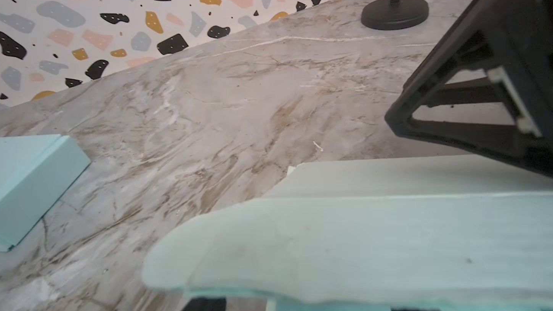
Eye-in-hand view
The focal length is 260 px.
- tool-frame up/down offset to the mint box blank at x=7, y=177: Down 49 mm
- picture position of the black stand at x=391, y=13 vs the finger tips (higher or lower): Higher
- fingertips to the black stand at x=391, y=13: Right 148 mm, up 77 mm and forward 414 mm
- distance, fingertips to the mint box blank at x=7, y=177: 325 mm
